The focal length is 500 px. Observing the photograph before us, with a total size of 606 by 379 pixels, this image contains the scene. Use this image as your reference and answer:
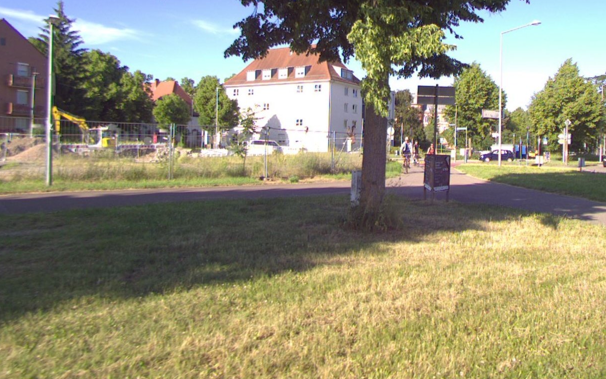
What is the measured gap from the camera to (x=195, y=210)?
1011 cm

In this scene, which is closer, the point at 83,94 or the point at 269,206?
the point at 269,206

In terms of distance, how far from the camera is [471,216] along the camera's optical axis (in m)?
9.59

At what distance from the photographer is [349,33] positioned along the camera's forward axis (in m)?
5.22

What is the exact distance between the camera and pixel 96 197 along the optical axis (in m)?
12.4

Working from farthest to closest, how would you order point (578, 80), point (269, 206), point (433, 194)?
point (578, 80), point (433, 194), point (269, 206)

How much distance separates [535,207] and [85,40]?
7074cm

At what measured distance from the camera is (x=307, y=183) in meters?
17.2

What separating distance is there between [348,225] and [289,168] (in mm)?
14258

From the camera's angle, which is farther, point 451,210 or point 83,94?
point 83,94

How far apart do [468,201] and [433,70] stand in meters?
3.47

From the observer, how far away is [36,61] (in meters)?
56.3

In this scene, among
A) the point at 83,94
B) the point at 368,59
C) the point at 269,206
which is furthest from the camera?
the point at 83,94

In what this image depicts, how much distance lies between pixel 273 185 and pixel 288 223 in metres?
7.82

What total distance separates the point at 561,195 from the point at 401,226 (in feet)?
31.3

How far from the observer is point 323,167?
68.8 feet

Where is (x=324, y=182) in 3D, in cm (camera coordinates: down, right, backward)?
(-25, 82, -1773)

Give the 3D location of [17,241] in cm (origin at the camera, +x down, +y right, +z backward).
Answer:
(66, -387, -737)

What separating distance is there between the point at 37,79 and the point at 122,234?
55.4 metres

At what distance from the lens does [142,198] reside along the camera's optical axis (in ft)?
40.4

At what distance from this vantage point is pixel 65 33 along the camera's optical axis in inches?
2665

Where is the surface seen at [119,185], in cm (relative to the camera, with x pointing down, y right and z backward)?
(-12, -509, -1461)

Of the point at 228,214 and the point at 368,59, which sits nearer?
the point at 368,59
